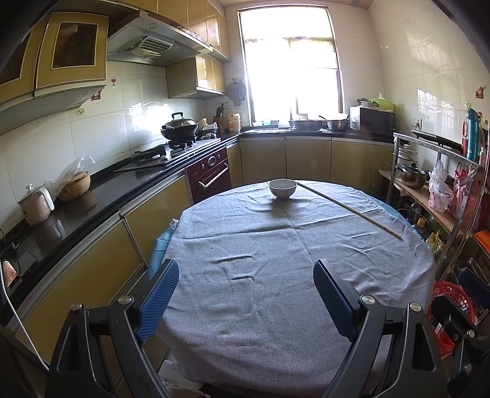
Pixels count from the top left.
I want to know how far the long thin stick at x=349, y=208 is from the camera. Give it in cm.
62.0 cm
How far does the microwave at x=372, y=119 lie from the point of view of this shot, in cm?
137.6 cm
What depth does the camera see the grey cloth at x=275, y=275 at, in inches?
15.9 in
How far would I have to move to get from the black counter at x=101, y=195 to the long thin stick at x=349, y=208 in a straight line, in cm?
92.4 cm
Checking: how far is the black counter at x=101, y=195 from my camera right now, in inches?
21.7 in
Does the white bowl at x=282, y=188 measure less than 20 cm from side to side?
yep
